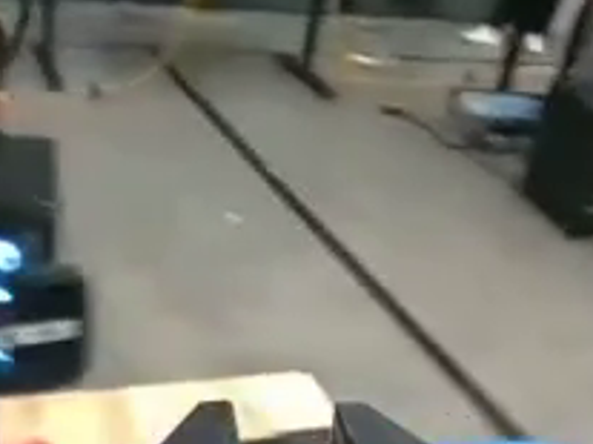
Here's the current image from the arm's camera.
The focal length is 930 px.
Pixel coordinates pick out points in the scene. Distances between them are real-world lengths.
Q1. distance from point column 167, row 356 to point column 353, row 98? Tell me briefly.
A1. Close to 2.61 meters.

Q2. What's the depth of point column 167, row 356 in this frame? Answer in a sentence.
A2. That's 2.41 meters.

Q3. What depth does the camera see point column 393, row 147 at? Tell me briefly.
A3. Approximately 4.16 meters.

Q4. I'd like to know the distance between point column 305, row 293 and point column 393, row 147. Tell me briefly.
A4. approx 1.48 meters

